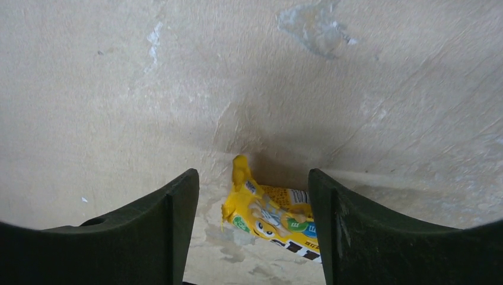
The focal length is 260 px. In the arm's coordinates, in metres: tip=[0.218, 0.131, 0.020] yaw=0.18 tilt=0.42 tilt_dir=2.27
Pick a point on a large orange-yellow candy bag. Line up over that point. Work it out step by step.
Large orange-yellow candy bag: pixel (267, 210)
Where the gripper would land: (253, 172)
Gap right in the image ~ 0.011 m
Gap up in the image ~ -0.016 m
Image right, in the arm's axes = (cos(yaw), sin(yaw)) = (cos(0.18), sin(0.18)) = (0.984, 0.179)
Image up, in the arm's axes = (-sin(yaw), cos(yaw)) = (-0.179, 0.984)
Move = gap right * image right + gap up * image up = 0.011 * (0.984, 0.179) + (-0.016) * (-0.179, 0.984) = (0.014, -0.014) m
Target = tip + move = (0.218, 0.131) + (0.014, -0.014) = (0.232, 0.117) m
Length of the move = sqrt(0.014**2 + (-0.014)**2) = 0.01980 m
Lined up to begin with (within 0.02 m)? 0.01980 < 0.02, so yes
